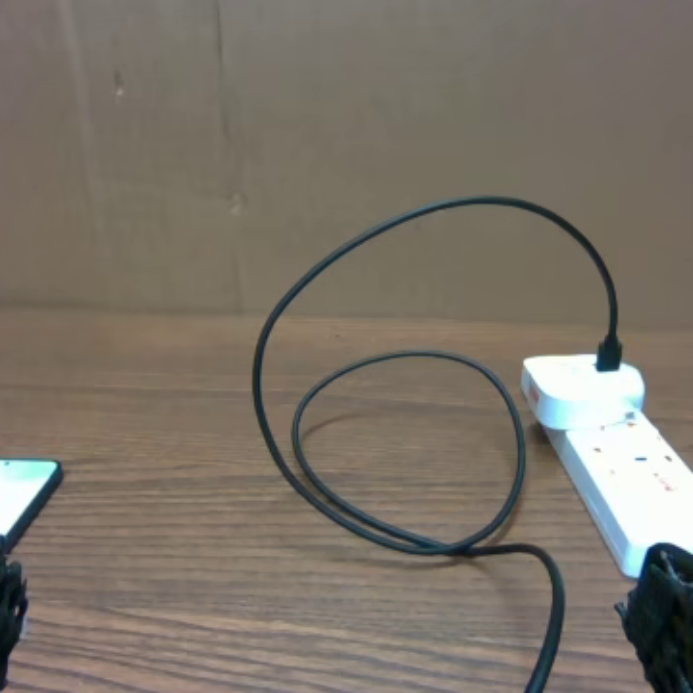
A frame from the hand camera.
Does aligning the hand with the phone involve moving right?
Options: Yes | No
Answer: No
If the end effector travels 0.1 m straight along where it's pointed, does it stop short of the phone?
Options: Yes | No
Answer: Yes
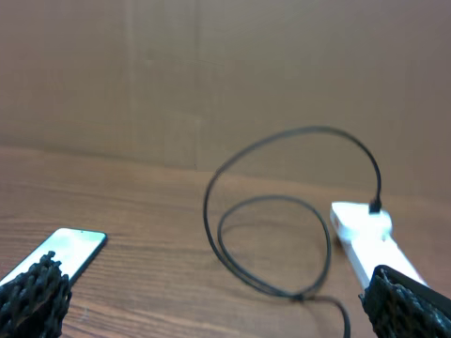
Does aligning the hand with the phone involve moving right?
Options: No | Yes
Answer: No
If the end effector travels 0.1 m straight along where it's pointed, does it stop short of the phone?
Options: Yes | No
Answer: Yes
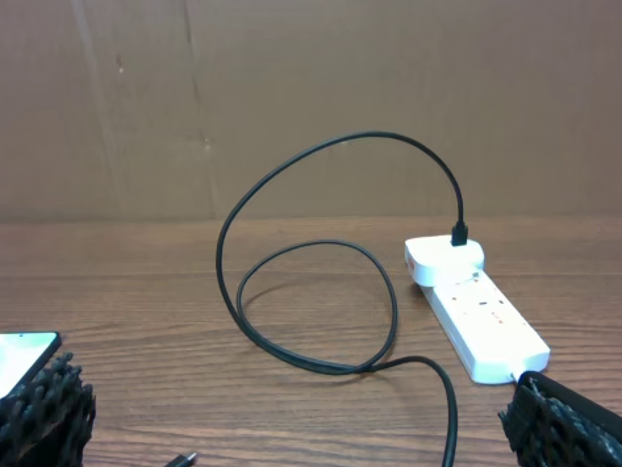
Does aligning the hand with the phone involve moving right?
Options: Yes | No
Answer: No
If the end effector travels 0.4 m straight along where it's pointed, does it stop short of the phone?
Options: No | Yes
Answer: No
